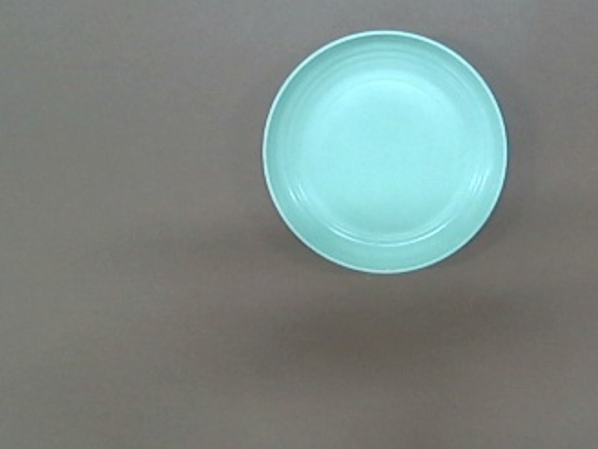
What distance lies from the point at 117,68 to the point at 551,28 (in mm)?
355

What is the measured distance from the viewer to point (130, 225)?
2.064 ft

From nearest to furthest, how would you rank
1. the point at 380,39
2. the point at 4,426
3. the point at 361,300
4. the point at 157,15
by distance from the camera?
the point at 380,39
the point at 157,15
the point at 361,300
the point at 4,426

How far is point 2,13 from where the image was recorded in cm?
59.8

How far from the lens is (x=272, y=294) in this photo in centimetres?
62.9

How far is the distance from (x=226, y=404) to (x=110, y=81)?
0.301m

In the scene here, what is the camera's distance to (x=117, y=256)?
2.089 feet

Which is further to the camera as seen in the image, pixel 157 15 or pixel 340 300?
pixel 340 300

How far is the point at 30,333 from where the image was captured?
0.665 meters

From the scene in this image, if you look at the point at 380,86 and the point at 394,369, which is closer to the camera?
the point at 380,86

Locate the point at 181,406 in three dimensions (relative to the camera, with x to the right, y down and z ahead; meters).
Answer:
(-0.105, 0.165, 0.665)

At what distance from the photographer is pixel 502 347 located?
0.616m

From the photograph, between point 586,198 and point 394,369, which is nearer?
point 586,198

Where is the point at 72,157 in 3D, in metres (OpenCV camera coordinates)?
(-0.189, -0.056, 0.620)

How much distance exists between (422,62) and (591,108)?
147mm

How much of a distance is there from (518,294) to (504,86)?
7.12 inches

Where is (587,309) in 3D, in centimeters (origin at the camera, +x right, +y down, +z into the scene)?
(25.5, 7.5, 59.8)

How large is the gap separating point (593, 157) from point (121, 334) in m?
0.440

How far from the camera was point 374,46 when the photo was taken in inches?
21.71

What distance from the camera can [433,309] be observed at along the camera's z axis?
0.615m

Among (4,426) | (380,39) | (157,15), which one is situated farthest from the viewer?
(4,426)

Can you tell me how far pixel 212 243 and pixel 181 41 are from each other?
17.1 centimetres

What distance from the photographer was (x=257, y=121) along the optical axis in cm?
59.4
